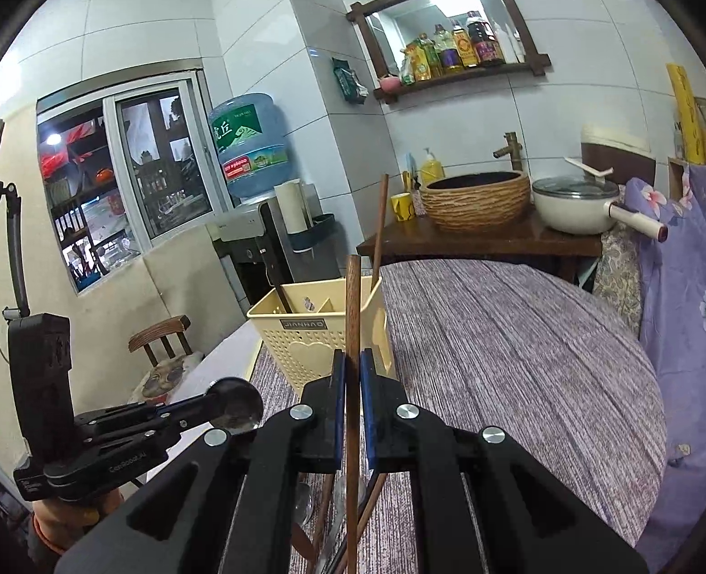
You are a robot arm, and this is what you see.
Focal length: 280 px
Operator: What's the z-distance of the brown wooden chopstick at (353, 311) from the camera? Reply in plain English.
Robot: Estimated at 128 millimeters.
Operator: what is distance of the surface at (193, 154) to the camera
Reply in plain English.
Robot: Its depth is about 973 millimeters.
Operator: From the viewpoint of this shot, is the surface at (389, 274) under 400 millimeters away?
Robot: no
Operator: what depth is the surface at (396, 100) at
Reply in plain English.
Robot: 1023 millimeters or so.
